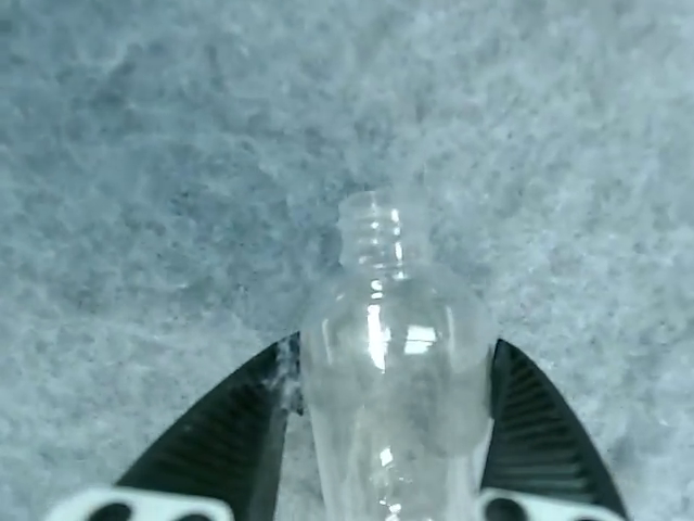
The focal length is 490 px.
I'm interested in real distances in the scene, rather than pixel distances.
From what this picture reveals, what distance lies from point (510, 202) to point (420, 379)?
0.05 meters

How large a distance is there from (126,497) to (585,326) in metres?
0.11

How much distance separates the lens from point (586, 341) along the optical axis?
0.13 metres

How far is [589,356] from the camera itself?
13.0 centimetres

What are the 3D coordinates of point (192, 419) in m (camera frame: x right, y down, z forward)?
(-0.031, 0.030, 0.092)

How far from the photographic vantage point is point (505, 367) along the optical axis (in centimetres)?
10.8

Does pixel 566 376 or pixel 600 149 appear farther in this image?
pixel 566 376

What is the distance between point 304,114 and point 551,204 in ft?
0.20

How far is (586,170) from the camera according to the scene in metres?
0.11

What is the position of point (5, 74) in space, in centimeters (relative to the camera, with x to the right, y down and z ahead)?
(-7.6, -4.0, 10.5)

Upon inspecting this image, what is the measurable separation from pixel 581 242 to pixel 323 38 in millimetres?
77

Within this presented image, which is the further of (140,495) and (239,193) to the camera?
(239,193)

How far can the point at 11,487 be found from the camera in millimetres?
146

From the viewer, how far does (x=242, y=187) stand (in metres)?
0.11

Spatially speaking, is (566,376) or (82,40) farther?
(566,376)

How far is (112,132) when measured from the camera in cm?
10.9

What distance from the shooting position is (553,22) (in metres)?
0.10

